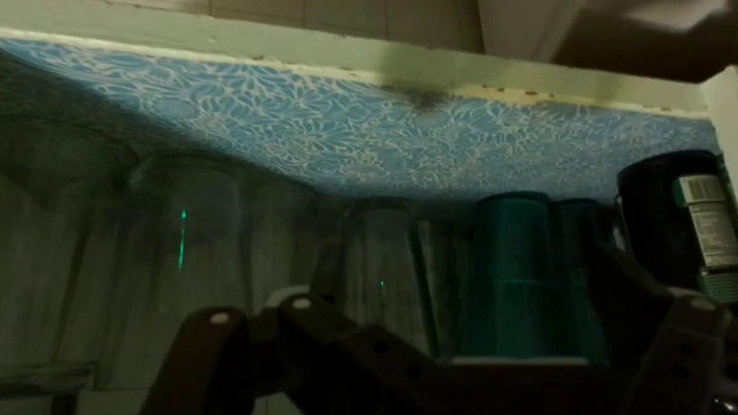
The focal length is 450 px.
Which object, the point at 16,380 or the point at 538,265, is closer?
the point at 16,380

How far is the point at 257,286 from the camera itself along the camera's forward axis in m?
0.328

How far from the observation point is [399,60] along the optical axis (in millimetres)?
221

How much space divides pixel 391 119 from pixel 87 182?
0.707 ft

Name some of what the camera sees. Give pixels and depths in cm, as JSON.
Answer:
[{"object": "dark labelled container", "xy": [673, 216], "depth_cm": 31.6}, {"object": "teal-blue cup", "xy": [512, 259], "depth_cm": 38.5}]

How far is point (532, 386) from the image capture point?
0.088 meters

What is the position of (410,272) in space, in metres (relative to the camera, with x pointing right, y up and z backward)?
(0.036, -0.057, -0.394)

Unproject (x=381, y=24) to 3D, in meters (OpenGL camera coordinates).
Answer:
(0.019, 0.263, -0.653)

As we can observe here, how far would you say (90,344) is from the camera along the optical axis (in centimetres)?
30.0

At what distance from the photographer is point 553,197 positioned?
41.9cm

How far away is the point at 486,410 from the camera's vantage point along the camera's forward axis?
72 millimetres

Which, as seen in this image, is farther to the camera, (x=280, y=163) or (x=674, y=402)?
(x=280, y=163)

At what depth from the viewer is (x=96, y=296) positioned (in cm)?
31.1

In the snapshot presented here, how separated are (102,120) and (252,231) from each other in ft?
0.399

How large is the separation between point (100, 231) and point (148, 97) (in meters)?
0.148

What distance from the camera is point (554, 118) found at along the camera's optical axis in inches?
10.52

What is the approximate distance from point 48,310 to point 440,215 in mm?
326

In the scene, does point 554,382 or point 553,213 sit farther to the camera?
point 553,213
